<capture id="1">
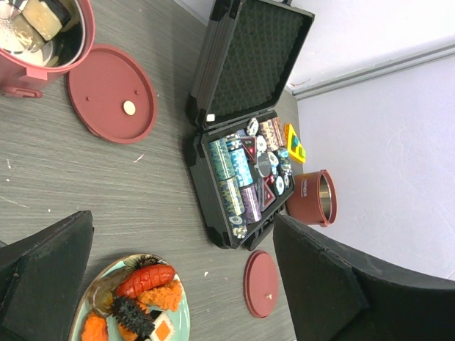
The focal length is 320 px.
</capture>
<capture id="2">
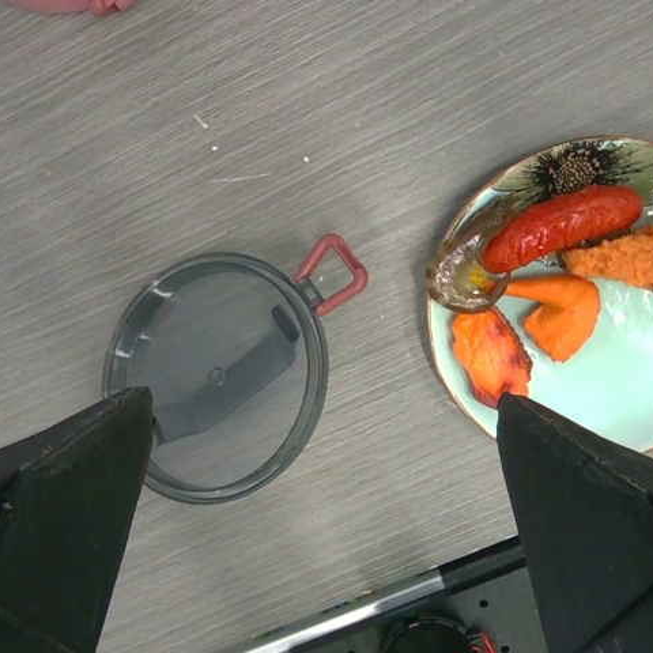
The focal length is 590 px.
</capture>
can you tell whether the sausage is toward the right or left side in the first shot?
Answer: left
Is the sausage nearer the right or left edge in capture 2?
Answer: right
